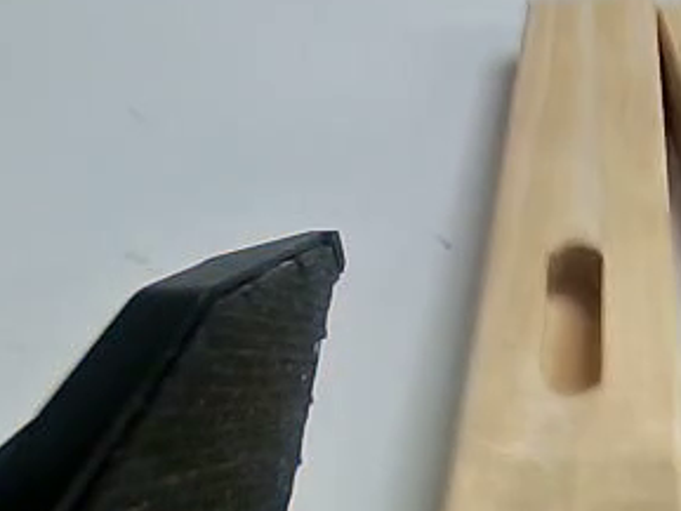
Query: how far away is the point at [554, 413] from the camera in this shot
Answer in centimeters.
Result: 10.4 centimeters
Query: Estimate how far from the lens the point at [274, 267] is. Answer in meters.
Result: 0.087 meters
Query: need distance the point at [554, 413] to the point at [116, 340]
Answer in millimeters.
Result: 61 millimeters
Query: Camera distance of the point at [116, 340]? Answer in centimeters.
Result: 7.3 centimeters
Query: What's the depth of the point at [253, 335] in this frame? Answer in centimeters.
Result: 8.1 centimeters
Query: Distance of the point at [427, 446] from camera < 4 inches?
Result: no
